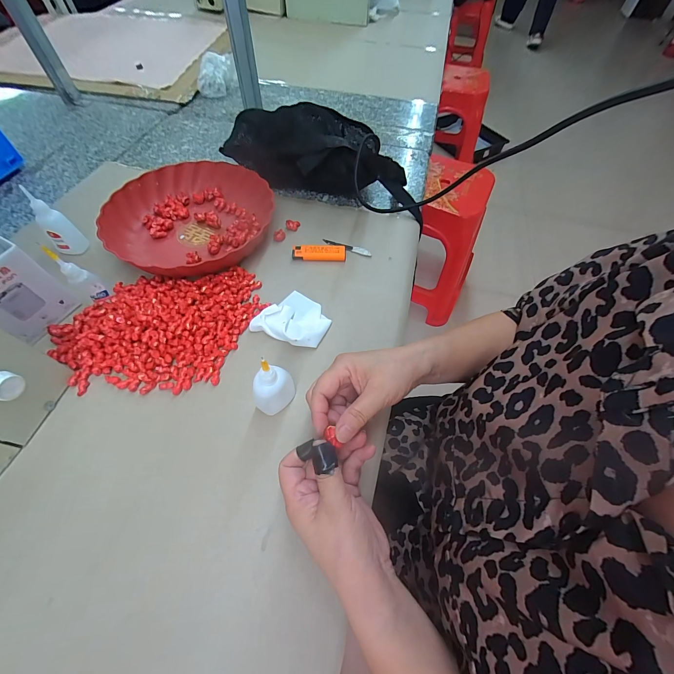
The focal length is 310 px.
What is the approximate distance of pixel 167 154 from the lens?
634 millimetres

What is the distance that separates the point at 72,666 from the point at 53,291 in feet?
1.230

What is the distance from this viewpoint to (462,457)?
0.904ft

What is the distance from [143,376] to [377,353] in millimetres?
274

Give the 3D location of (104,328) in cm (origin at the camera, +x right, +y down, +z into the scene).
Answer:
(-28.1, -1.0, 37.1)

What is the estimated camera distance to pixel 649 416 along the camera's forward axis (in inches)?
6.14

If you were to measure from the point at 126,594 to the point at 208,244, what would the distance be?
41.6cm

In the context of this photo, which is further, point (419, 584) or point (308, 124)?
point (308, 124)

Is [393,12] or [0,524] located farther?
[393,12]

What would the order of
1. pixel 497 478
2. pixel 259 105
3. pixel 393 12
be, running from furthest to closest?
1. pixel 393 12
2. pixel 259 105
3. pixel 497 478

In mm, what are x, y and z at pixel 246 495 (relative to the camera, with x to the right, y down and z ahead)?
(-88, 155, 300)

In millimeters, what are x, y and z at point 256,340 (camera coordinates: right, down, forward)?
(-104, 4, 396)

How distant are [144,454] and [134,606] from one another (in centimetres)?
12.5

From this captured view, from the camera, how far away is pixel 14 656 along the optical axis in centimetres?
24.0

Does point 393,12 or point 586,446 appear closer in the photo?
point 586,446

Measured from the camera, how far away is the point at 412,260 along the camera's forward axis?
0.465m

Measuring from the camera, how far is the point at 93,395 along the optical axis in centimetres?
34.9

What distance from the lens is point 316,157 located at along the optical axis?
0.469 m

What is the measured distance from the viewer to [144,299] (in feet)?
1.305

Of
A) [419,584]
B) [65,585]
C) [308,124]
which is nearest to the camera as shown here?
[65,585]

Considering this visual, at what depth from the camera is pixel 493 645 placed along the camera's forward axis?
0.191m

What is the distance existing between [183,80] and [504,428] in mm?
1064

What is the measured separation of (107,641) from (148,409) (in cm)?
19.1
